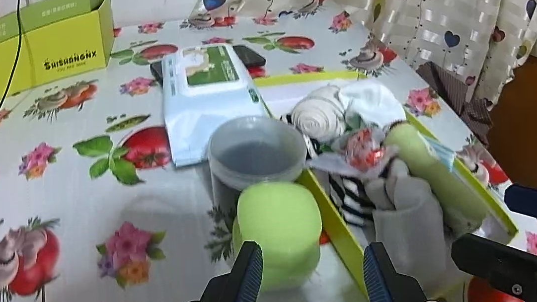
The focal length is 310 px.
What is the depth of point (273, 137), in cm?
22.7
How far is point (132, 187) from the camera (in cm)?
23.6
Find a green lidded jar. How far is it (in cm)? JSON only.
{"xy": [280, 222], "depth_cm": 16.7}
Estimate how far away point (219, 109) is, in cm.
24.4
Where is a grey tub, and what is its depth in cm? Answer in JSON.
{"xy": [255, 158], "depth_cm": 21.1}
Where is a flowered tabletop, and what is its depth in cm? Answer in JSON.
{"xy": [64, 188], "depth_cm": 21.7}
